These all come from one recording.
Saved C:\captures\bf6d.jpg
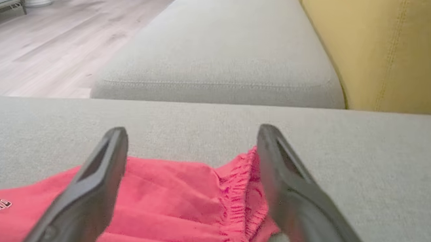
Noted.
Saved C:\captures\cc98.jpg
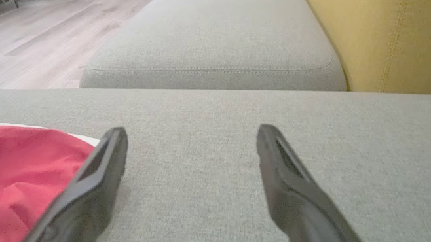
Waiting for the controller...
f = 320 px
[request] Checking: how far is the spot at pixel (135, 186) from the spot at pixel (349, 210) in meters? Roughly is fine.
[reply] 0.18 m
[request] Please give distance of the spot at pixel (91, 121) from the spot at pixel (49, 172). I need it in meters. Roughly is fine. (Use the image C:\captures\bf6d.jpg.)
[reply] 0.12 m
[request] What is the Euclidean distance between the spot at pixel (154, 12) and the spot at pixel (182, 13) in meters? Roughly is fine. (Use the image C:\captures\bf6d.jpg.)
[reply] 1.78 m
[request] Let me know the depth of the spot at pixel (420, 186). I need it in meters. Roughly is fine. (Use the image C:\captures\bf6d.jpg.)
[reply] 0.34 m
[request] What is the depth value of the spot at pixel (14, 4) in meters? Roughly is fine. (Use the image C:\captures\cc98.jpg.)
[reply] 2.90 m
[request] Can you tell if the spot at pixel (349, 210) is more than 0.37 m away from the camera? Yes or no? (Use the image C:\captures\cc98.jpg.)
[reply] no
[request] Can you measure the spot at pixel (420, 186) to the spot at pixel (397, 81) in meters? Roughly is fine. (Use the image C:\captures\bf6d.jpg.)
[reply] 0.29 m
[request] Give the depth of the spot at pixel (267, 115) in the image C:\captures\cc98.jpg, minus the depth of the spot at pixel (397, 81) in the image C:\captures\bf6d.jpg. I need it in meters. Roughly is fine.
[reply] -0.18 m
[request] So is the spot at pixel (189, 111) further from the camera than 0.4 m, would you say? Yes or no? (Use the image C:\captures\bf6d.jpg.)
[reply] yes
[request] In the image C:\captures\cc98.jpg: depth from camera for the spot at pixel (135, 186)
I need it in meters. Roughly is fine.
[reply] 0.29 m
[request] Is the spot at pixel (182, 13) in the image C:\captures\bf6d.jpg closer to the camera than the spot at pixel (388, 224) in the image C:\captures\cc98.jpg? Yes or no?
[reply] no
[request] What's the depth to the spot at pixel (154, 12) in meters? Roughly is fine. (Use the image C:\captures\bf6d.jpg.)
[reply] 2.72 m
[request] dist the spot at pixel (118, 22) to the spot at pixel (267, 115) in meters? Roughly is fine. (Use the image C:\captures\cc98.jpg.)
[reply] 2.05 m
